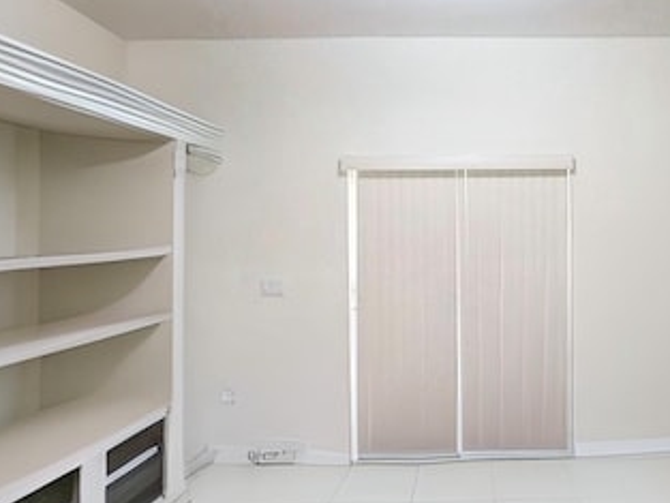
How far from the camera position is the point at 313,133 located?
3.96 metres

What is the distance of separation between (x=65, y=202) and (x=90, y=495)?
5.37 feet

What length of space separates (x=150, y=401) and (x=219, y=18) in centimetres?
221

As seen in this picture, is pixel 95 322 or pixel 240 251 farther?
pixel 240 251

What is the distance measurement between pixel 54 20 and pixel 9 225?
1134mm

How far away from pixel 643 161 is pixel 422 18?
1656mm

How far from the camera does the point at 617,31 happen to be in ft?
11.3

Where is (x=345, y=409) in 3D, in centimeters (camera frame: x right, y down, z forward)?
(9, 104, 384)

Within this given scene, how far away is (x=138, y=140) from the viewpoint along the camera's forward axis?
3464 mm

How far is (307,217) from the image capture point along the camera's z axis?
3.96 metres

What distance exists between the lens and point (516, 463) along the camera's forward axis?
3512 mm

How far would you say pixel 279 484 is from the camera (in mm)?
3533

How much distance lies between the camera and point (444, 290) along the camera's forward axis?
372 centimetres

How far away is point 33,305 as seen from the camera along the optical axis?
359cm

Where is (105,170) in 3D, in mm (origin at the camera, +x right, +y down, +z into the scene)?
(-1173, -420, 3564)

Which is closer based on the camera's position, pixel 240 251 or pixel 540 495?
pixel 540 495

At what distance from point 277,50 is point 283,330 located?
1806 mm

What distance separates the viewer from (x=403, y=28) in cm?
371

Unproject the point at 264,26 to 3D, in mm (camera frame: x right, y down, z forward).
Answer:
(-375, -1348, 3846)

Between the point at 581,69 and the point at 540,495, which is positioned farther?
the point at 581,69

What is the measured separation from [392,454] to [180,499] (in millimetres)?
1256
